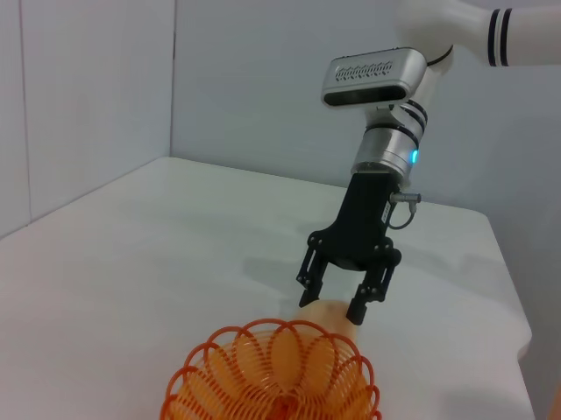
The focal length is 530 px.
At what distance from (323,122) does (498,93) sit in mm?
271

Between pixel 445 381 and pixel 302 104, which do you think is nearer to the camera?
pixel 445 381

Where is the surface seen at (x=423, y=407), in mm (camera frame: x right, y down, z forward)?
(119, 157, 431)

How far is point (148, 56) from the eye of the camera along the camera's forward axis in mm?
828

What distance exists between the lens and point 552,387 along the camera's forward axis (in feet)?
3.12

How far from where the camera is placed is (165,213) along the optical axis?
0.73 meters

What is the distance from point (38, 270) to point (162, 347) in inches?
7.12

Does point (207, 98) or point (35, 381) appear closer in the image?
point (35, 381)

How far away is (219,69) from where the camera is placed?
0.90 metres

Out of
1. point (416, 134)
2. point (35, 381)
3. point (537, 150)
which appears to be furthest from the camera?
point (537, 150)

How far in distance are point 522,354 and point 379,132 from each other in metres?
0.26

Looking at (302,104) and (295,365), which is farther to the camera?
(302,104)

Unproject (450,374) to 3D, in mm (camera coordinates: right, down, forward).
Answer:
(154, 144, 475)

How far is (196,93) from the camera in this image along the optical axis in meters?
0.93

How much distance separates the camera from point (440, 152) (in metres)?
0.87

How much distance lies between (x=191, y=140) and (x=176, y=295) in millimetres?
474

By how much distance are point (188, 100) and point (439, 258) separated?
50.4 centimetres

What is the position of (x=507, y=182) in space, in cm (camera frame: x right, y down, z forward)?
(37.4, -4.8, 86.3)

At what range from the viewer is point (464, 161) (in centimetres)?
86.9

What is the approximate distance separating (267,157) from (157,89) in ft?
0.71

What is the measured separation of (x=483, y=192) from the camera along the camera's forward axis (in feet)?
2.88

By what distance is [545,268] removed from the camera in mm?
891

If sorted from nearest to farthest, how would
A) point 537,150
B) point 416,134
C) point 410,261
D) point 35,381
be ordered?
1. point 35,381
2. point 416,134
3. point 410,261
4. point 537,150
